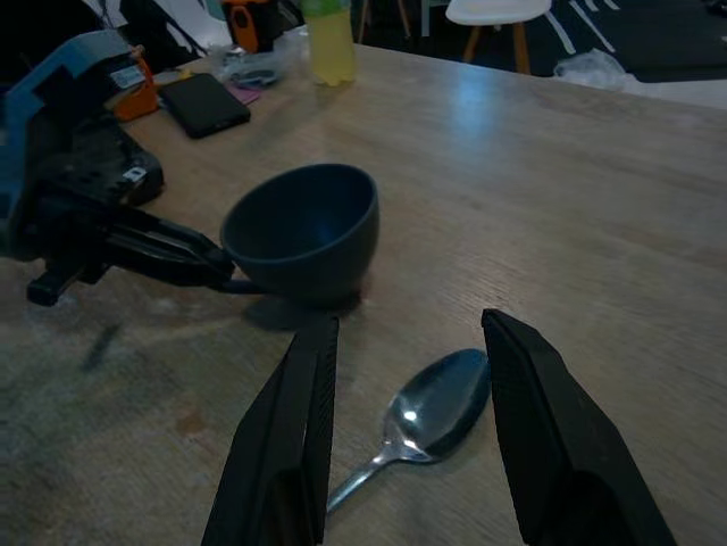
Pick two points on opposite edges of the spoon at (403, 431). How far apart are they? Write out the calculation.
Real size: about 3.0 cm
Endpoints: (386, 414), (434, 462)
Size in pixels = sqrt((434 - 386)^2 + (462 - 414)^2) = 68 px
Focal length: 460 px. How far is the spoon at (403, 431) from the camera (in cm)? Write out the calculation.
Depth = focal length * real size / size in pixels = 460 * 3.0 / 68 = 20.3 cm
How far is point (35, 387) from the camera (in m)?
0.259
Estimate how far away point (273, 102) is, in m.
0.536
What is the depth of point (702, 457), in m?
0.187
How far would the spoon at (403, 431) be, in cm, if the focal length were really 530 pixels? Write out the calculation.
Depth = focal length * real size / size in pixels = 530 * 3.0 / 68 = 23.4 cm
